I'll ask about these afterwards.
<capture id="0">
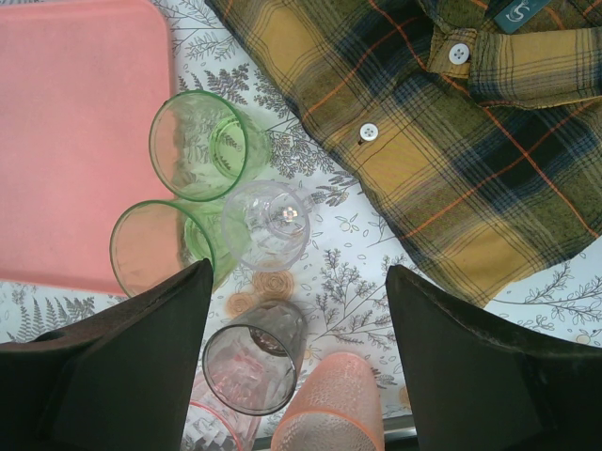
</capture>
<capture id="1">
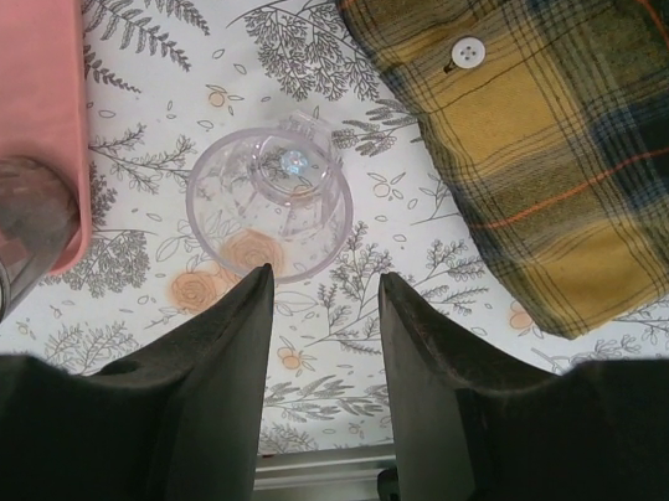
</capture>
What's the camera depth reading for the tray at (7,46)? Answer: 9.2 inches, roughly.
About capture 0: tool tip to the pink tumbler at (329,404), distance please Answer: Close to 5.5 inches.
